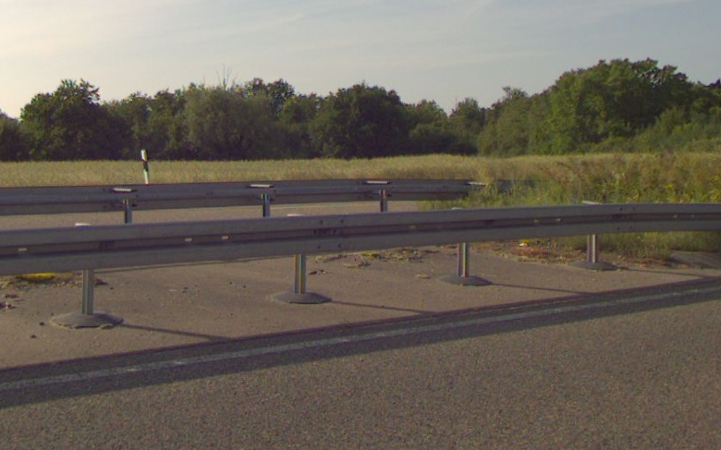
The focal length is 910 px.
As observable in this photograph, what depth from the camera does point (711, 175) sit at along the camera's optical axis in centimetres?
1299

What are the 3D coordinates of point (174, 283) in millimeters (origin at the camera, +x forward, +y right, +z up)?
(7947, -1639, -499)

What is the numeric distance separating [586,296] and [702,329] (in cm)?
121

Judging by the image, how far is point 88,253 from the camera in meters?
6.24

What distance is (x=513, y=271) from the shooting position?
9.46m

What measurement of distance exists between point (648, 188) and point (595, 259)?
3.06 meters

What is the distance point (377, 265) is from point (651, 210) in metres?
3.31

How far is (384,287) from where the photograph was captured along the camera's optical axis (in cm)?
832

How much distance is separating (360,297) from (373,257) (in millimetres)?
2321

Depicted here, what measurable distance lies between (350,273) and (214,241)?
7.69 ft

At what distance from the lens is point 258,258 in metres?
9.47

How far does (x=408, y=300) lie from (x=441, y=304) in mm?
269

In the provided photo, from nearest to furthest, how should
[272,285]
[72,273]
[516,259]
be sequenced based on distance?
[72,273] → [272,285] → [516,259]

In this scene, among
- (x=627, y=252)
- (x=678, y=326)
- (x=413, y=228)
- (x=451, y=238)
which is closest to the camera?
(x=678, y=326)

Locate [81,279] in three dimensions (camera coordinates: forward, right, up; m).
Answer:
(7.81, -2.45, -0.48)

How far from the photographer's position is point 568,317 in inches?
293

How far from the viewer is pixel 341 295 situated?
7.70m

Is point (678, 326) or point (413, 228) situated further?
point (413, 228)

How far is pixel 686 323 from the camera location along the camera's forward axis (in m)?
7.41

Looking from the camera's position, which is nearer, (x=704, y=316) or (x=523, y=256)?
(x=704, y=316)

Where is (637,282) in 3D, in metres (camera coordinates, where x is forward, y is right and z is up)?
(9.09, 2.44, -0.47)

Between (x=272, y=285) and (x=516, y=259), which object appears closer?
(x=272, y=285)

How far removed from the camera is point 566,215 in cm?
981
